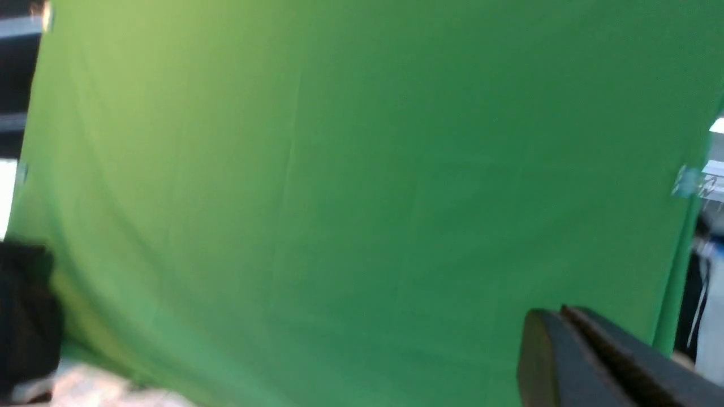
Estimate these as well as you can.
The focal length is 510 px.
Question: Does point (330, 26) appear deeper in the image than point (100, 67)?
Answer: no

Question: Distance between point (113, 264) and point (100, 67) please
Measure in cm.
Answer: Approximately 31.8 centimetres.

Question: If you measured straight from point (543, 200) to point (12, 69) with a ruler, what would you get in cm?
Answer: Roughly 95.0 centimetres.

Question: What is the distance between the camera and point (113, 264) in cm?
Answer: It's 82.9 centimetres away.

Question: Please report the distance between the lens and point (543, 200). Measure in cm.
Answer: It's 65.3 centimetres away.

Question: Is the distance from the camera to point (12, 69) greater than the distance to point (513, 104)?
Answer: yes

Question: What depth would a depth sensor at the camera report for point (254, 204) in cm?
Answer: 76.0 centimetres or so.

